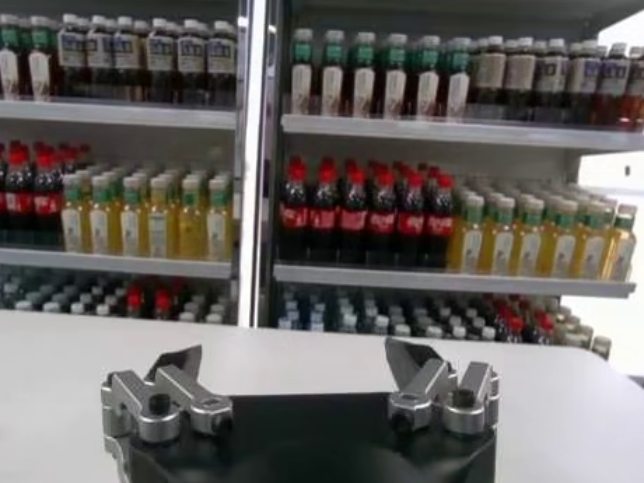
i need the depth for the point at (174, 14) 1308 millimeters
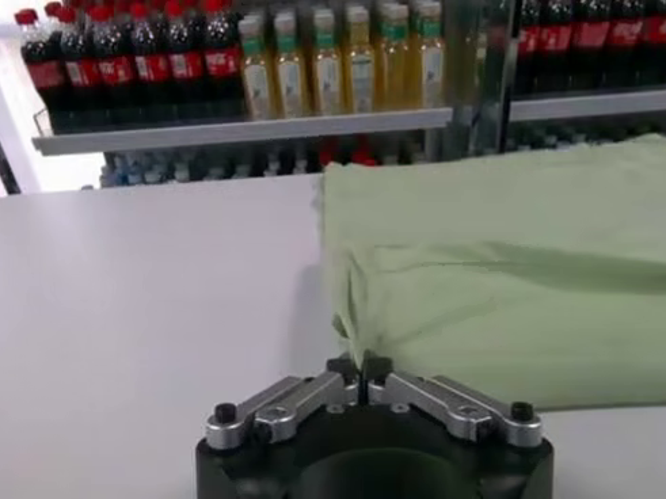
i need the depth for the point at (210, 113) 957 millimeters
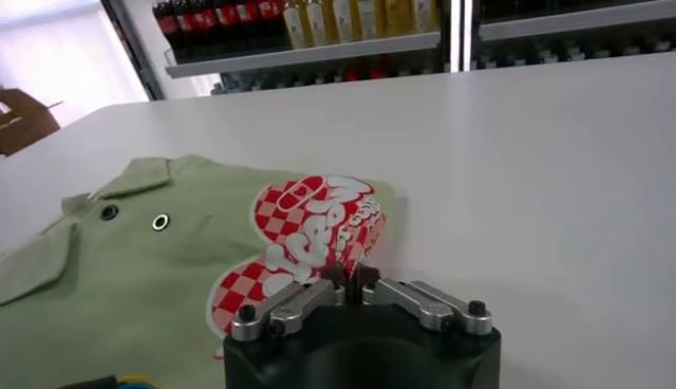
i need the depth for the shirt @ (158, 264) 247 millimeters
